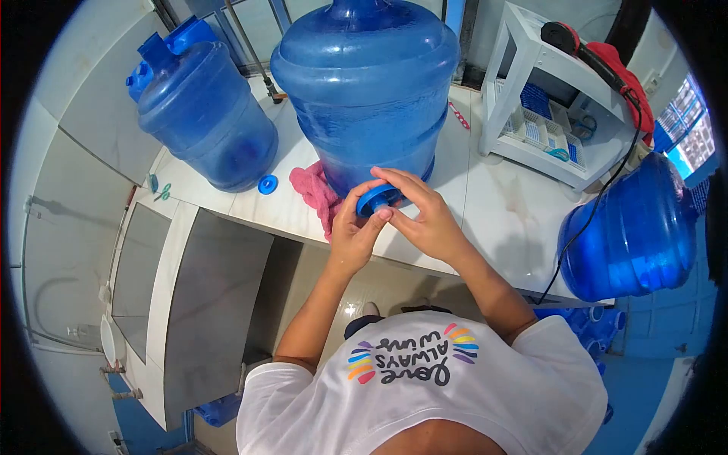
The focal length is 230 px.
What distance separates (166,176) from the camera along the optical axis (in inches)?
25.37

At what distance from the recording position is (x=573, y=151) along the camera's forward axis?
0.462 meters

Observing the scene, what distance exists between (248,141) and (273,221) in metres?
0.233

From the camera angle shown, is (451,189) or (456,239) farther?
(451,189)

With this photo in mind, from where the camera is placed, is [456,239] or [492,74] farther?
[492,74]

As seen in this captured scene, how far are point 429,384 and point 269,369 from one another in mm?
213

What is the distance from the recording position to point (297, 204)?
547mm

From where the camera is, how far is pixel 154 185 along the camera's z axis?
0.644 meters

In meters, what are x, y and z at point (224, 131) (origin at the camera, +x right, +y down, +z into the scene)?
(-0.307, -0.202, 0.395)

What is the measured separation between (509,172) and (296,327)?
60.4 centimetres

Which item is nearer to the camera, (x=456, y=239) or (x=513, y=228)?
(x=456, y=239)

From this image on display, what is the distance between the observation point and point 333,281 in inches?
11.93

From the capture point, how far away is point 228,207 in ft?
1.900

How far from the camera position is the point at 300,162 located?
575mm

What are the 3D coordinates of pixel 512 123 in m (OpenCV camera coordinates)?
(0.373, -0.271, 0.480)

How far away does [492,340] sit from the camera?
0.762 ft

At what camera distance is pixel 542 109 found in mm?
483

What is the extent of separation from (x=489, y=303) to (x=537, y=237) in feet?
1.105

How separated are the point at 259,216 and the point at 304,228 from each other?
0.135m

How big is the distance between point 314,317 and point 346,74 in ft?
1.021

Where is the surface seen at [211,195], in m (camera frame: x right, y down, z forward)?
(-0.481, -0.096, 0.592)
